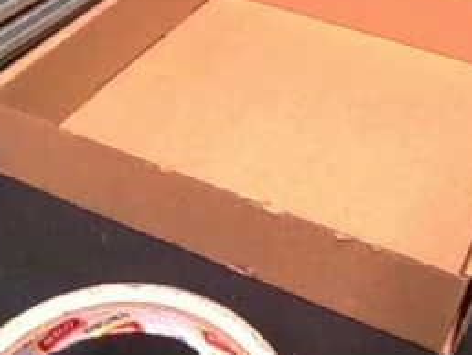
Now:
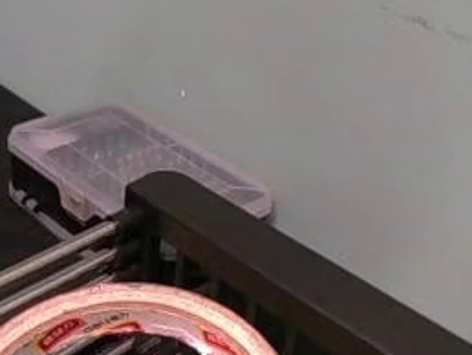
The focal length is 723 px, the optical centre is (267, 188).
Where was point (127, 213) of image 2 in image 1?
out of view
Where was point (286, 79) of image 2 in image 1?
out of view
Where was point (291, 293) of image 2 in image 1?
out of view
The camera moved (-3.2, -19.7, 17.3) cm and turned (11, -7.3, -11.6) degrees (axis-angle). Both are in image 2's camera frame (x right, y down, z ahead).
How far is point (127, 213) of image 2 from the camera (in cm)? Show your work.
In image 1: out of view, so can't triangulate
Estimated depth ~ 34.2 cm
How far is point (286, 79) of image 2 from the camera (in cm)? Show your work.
In image 1: out of view, so can't triangulate
Estimated depth ~ 41.0 cm
